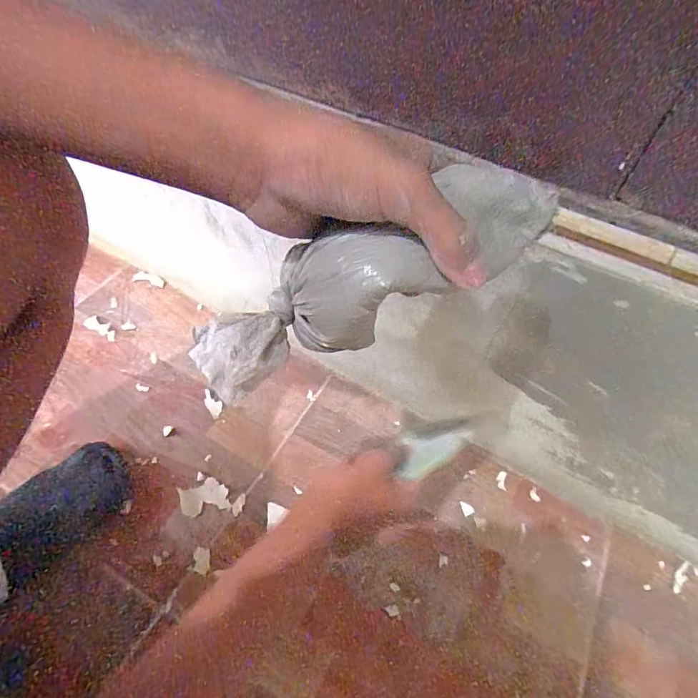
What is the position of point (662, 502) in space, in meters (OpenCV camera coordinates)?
(0.329, 0.161, 0.447)

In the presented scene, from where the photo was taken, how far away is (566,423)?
1.425 feet

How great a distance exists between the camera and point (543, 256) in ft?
0.996

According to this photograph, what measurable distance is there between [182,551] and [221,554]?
4.3cm

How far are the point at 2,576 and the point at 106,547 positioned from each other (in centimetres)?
8.7

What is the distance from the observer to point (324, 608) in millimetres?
447

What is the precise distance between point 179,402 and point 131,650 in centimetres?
27.3

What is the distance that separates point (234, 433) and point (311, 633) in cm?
24.3

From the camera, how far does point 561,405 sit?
0.414m

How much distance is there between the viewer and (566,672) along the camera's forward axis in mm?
430

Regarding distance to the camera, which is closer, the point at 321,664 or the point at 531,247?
the point at 531,247

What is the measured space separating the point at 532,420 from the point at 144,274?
2.008 ft

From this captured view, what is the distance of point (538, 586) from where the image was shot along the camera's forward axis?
475 millimetres

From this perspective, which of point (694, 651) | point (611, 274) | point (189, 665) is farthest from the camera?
point (694, 651)

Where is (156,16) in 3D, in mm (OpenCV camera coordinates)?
(-142, -247, 316)

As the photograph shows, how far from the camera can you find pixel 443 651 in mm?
433

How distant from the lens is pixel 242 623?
0.435 m

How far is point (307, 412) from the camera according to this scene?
1.893 feet

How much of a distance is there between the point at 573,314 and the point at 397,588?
13.33 inches

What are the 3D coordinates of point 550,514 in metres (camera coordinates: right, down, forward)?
(0.246, 0.202, 0.521)

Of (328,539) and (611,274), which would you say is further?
(328,539)

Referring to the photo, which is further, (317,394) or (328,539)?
(317,394)

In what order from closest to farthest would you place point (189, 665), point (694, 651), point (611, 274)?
point (611, 274), point (189, 665), point (694, 651)
